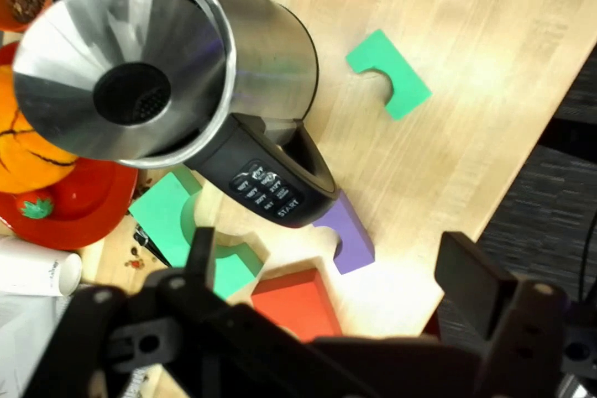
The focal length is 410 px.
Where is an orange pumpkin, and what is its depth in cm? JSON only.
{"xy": [8, 158], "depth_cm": 41.9}
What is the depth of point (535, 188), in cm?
125.9
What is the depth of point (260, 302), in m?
0.458
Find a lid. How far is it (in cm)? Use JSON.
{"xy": [118, 67], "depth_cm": 18.6}
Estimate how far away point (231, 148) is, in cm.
23.2
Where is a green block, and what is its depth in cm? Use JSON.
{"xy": [376, 54], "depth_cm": 35.9}
